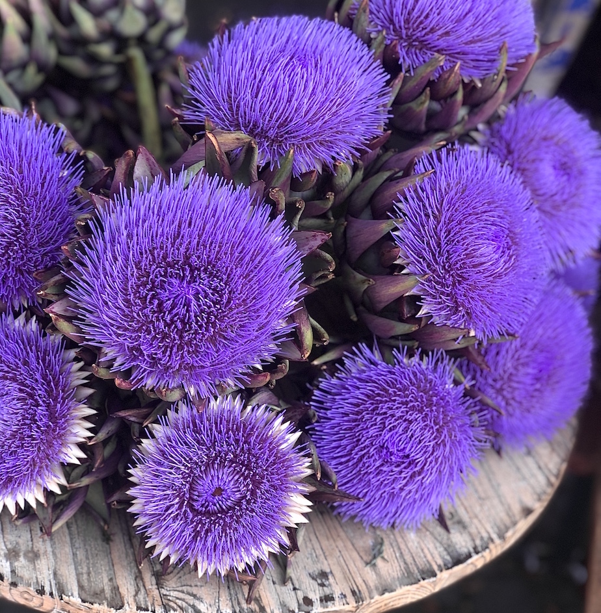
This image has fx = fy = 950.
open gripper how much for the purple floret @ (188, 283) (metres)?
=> I'd put it at 0.12 m.
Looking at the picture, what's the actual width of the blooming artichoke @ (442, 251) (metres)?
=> About 0.11 m, judging by the image.
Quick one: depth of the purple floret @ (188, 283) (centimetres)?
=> The depth is 49 cm.
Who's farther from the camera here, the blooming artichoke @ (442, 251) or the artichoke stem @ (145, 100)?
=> I'd go with the artichoke stem.
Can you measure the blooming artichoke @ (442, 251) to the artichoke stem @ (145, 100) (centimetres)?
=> Roughly 30 cm.
